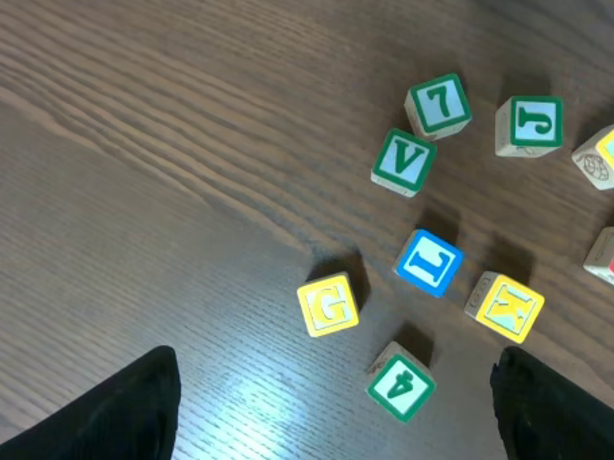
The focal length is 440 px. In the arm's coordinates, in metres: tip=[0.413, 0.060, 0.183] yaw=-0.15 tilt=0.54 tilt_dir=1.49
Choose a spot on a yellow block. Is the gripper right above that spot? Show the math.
Yellow block: pixel (327, 302)
Spot straight below the gripper: (340, 299)
Offset right in the picture ~ -0.007 m
Offset up in the picture ~ -0.002 m
Picture right, in the arm's axes = (cos(yaw), sin(yaw)) = (cos(-0.15), sin(-0.15)) = (0.989, -0.149)
Picture up, in the arm's axes = (-sin(yaw), cos(yaw)) = (0.149, 0.989)
Move = offset right * picture right + offset up * picture up = -0.007 * (0.989, -0.149) + (-0.002) * (0.149, 0.989) = (-0.007, -0.001) m
Goal = tip + move = (0.413, 0.060) + (-0.007, -0.001) = (0.406, 0.059) m
Length of the move = sqrt((-0.007)**2 + (-0.001)**2) = 0.007 m
Lined up (within 0.02 m)? 0.007 < 0.02, so yes
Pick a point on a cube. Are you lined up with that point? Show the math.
Cube: pixel (435, 103)
Spot straight below the gripper: (340, 299)
Offset right in the picture ~ 0.055 m
Offset up in the picture ~ 0.116 m
Picture right, in the arm's axes = (cos(yaw), sin(yaw)) = (cos(-0.15), sin(-0.15)) = (0.989, -0.149)
Picture up, in the arm's axes = (-sin(yaw), cos(yaw)) = (0.149, 0.989)
Move = offset right * picture right + offset up * picture up = 0.055 * (0.989, -0.149) + 0.116 * (0.149, 0.989) = (0.072, 0.107) m
Goal = tip + move = (0.413, 0.060) + (0.072, 0.107) = (0.485, 0.167) m
Length of the move = sqrt(0.072**2 + 0.107**2) = 0.129 m
Lined up (within 0.02 m)? 0.129 >= 0.02, so no
